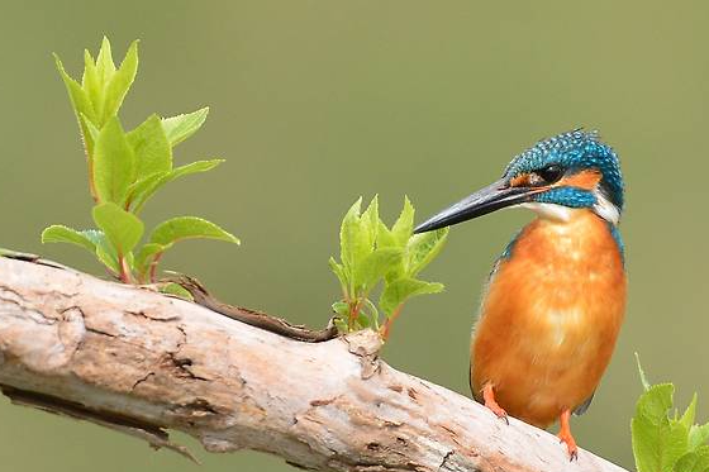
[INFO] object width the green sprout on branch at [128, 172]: 2.3 inches.
